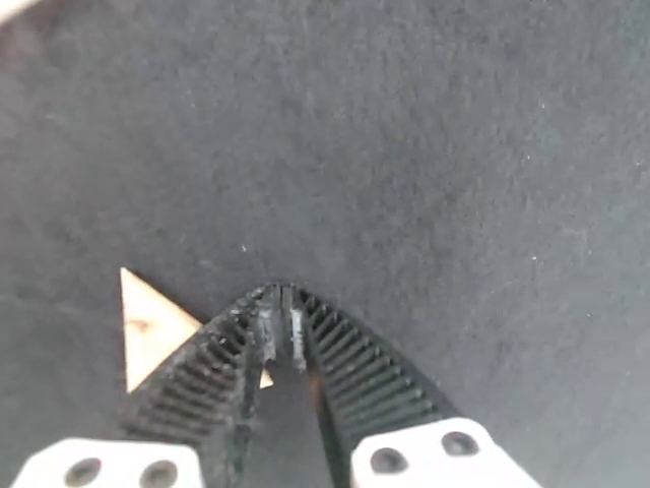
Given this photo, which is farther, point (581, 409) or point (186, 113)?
point (581, 409)

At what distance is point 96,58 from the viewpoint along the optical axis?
0.09 m

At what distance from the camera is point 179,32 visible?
0.296 ft

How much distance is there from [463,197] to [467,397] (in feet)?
0.23

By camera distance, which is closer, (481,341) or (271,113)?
(271,113)

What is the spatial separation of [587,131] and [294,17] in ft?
0.34

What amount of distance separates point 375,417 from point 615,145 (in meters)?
0.13

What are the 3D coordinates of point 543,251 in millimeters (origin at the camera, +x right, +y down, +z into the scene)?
(75, 5, 154)

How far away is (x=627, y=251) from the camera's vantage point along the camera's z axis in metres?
0.17

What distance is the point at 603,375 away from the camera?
18.4 cm

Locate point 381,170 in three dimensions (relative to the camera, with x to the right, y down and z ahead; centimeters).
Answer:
(1.6, -1.7, 11.9)

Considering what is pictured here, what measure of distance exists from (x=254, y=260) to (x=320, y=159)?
2.9 centimetres

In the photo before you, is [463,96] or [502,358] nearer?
[463,96]

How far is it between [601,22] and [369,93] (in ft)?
0.26

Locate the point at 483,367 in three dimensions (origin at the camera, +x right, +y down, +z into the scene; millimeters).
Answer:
(56, 44, 158)

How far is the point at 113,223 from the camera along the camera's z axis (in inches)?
3.85

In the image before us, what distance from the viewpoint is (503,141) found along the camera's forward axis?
13.3cm

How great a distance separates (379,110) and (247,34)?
36mm

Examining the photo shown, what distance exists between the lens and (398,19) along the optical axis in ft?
0.36

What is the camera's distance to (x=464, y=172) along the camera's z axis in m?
0.13

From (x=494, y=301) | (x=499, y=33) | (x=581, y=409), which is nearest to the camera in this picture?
(x=499, y=33)

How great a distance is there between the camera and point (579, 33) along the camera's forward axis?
0.438 feet

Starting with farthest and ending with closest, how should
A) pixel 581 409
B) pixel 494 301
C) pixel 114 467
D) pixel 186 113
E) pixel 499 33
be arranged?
pixel 581 409
pixel 494 301
pixel 499 33
pixel 186 113
pixel 114 467
